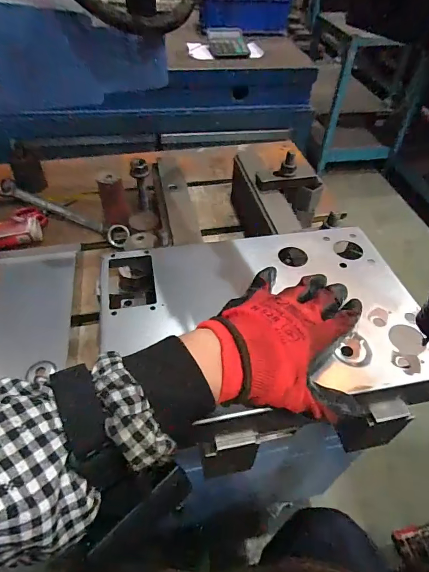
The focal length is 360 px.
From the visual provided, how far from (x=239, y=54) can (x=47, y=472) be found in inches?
49.74

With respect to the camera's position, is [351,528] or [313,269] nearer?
[313,269]

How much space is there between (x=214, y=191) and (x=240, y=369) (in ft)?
1.732

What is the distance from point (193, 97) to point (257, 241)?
85.7 centimetres

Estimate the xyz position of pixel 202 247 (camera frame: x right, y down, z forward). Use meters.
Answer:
(-0.014, -0.043, 0.405)

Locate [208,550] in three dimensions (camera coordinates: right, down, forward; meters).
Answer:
(-0.012, 0.572, 0.788)

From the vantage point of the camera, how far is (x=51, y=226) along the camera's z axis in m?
0.605

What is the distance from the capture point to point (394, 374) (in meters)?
0.305

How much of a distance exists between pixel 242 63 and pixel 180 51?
0.209 m

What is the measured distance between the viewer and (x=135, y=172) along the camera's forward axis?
0.506 m

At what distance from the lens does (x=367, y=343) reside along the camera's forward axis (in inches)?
12.89

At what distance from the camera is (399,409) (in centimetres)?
33.3

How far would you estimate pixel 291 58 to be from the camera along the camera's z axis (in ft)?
3.694

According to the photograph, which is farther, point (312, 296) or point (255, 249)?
point (255, 249)

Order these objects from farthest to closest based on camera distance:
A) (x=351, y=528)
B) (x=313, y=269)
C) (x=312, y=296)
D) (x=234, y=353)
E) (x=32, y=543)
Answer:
(x=351, y=528)
(x=313, y=269)
(x=312, y=296)
(x=234, y=353)
(x=32, y=543)

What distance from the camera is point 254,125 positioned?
1.207 m

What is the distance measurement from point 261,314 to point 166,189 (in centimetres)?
34.7

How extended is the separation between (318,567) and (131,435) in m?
0.429

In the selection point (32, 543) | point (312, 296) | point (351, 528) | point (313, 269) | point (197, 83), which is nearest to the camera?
point (32, 543)

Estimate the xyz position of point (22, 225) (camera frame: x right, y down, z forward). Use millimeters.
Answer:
(-301, -95, 570)

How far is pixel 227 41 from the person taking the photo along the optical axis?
3.707 ft

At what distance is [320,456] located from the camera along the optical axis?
0.953 m

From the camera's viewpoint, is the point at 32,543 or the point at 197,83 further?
the point at 197,83
